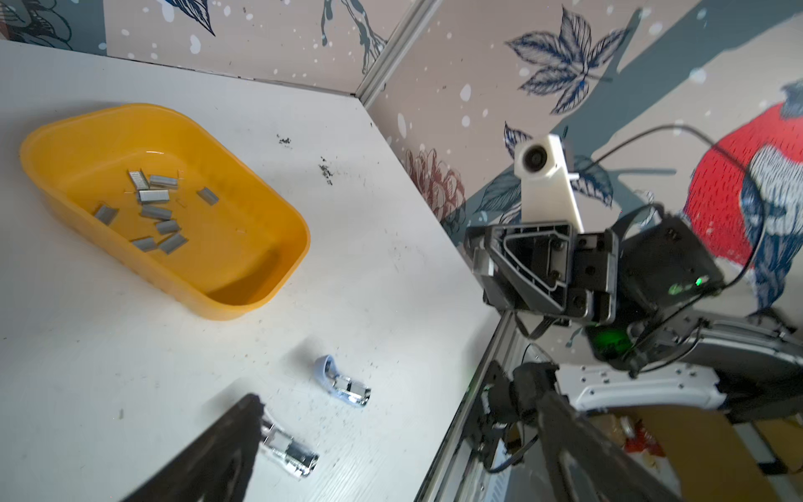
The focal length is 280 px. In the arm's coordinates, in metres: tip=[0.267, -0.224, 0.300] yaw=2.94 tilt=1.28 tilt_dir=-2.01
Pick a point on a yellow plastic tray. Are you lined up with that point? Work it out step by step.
Yellow plastic tray: pixel (244, 252)
Going straight down, the gripper lands at: (201, 481)
Error right in the picture ≈ -0.043 m, after correcting for the viewing angle (in raw pixels, the point is right of the landing spot)
Error up in the picture ≈ 0.227 m
Picture right, in the arm's axes = (cos(yaw), sin(yaw)) = (cos(2.94), sin(2.94)) = (-0.980, 0.200)
Picture up, in the arm's axes = (-sin(yaw), cos(yaw)) = (-0.200, -0.980)
Move = error right × picture right + error up × picture up = -0.043 × (-0.980, 0.200) + 0.227 × (-0.200, -0.980) = (-0.003, -0.231) m
New position = tip + move = (0.267, -0.224) + (-0.003, -0.231) = (0.264, -0.455) m
Length of the move = √((-0.003)² + (-0.231)²) = 0.231 m
Lined up (within 0.02 m)? 0.231 ≥ 0.02, so no
